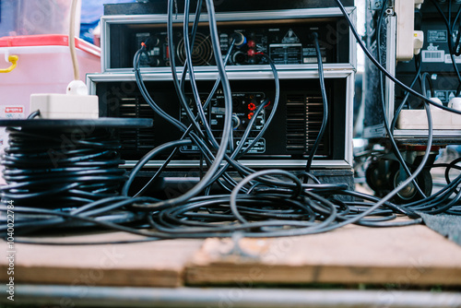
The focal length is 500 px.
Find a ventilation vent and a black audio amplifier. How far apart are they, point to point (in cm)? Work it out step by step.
Ventilation vent: pixel (303, 123), depth ~ 94.8 cm
Black audio amplifier: pixel (244, 104), depth ~ 95.8 cm
Difference in the image plane ~ 11.8 cm
Depth difference = 95.8 - 94.8 = 1.0 cm
Distance = sqrt(difference in the image plane**2 + depth difference**2) = sqrt(11.8**2 + 1.0**2) = 11.8 cm
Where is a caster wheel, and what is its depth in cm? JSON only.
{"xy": [410, 187], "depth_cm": 105.9}
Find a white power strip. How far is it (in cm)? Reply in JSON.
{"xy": [66, 103], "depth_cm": 72.1}
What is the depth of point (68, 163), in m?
0.718
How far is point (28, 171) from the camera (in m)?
0.715
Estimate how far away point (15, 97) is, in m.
1.035
